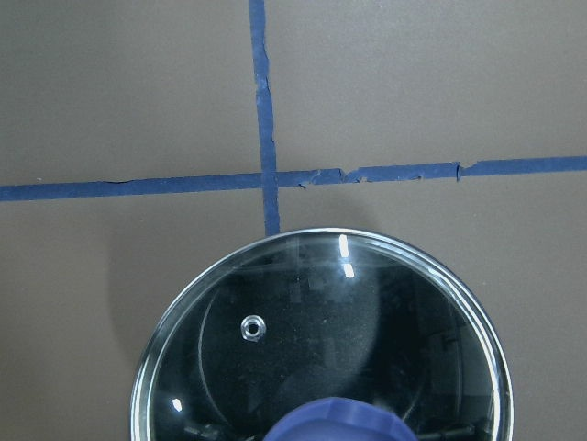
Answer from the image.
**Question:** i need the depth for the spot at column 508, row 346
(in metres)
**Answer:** Around 0.291 metres

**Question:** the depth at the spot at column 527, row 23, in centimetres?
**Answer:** Around 28.2 centimetres

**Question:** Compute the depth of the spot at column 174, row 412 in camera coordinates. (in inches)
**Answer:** Around 9.3 inches

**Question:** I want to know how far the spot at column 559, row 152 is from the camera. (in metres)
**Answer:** Around 0.287 metres

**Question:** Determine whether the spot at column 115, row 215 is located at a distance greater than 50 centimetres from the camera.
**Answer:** No

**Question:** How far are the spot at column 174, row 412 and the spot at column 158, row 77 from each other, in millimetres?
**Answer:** Around 202 millimetres

